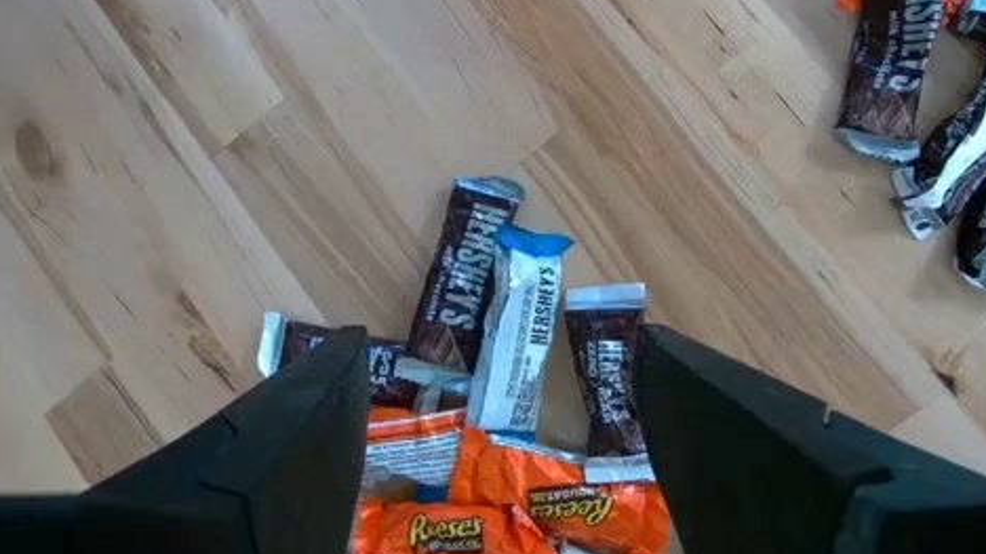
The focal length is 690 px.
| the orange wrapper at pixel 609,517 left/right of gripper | Right |
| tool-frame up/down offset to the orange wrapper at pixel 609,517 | Down by 5 inches |
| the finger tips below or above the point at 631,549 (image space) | Above |
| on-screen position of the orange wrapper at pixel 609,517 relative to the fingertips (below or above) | Below |
